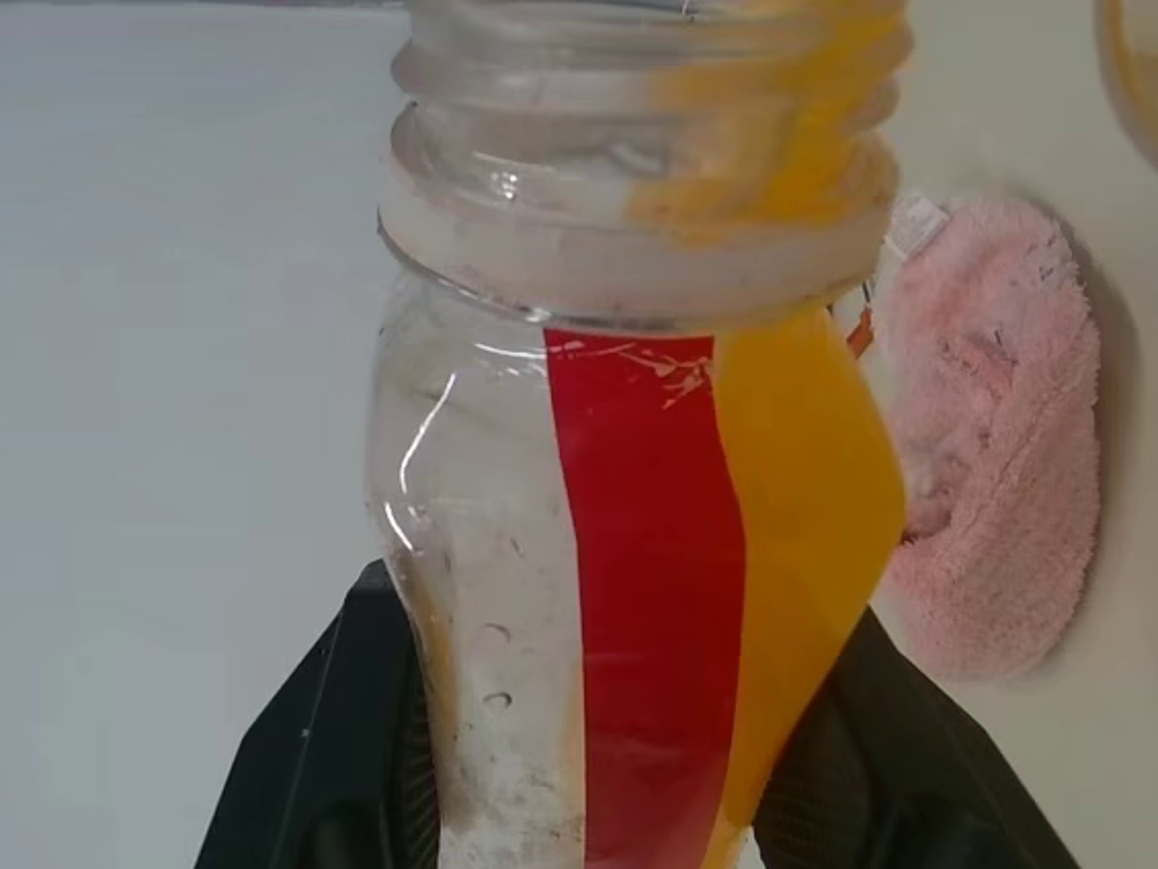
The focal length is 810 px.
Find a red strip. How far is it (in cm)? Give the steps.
Pixel: (663, 769)
Edge pixels: (585, 657), (737, 652)
Size in the image = √((737 - 585)² + (657 - 652)²) = 152 px
Actual size ≈ 1.2 cm
Distance = focal length · actual size / size in the image = 810 · 1.2 / 152 = 6.4 cm
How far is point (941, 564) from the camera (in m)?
0.286
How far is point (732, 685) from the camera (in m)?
0.063
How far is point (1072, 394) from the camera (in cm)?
28.6
